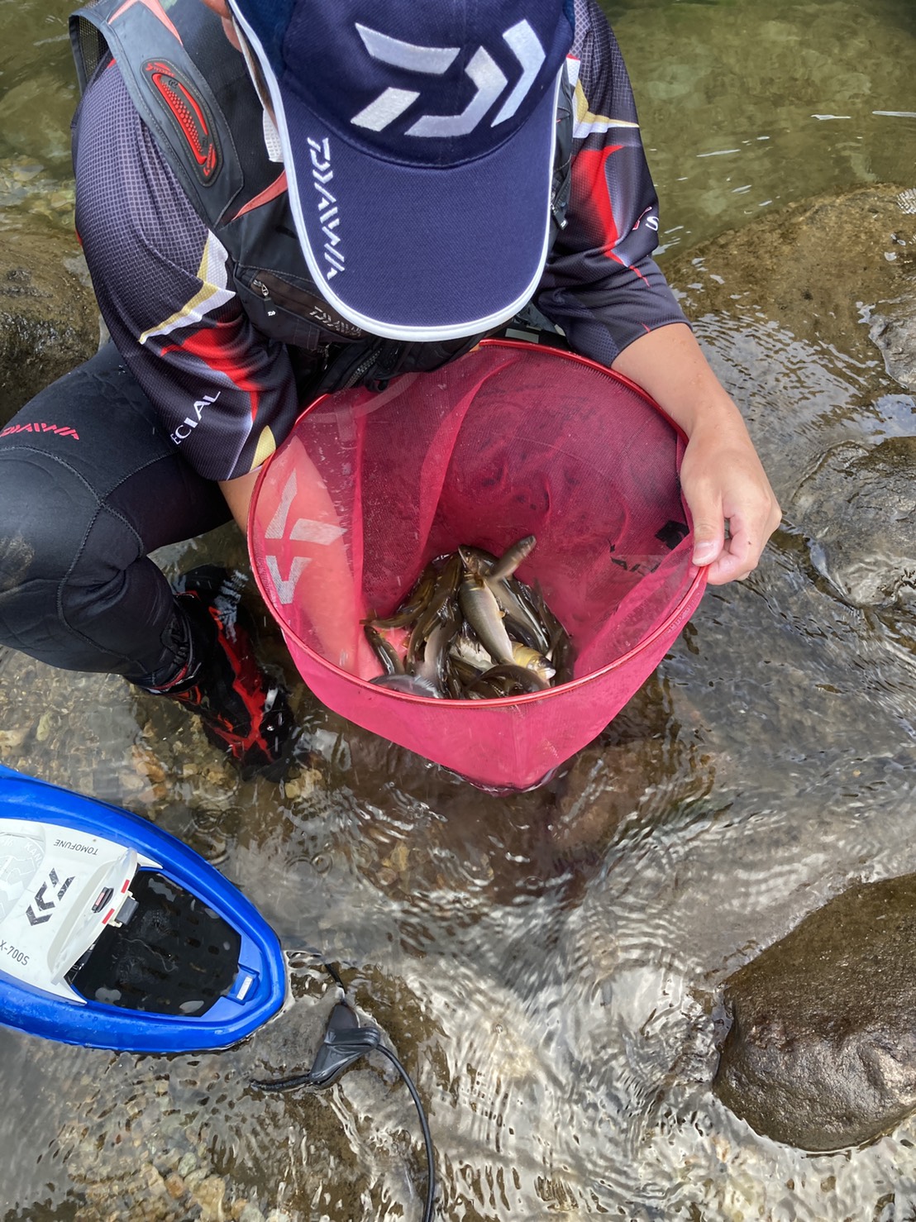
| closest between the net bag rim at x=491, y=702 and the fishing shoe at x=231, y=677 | net bag rim |
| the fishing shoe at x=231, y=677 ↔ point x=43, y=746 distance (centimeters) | 24.3 |
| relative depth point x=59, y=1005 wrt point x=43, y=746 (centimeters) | -22.5 |
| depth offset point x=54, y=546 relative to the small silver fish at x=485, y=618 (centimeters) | -22.3 |
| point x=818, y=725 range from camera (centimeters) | 109.6 |
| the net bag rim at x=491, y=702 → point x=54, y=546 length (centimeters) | 42.0 |
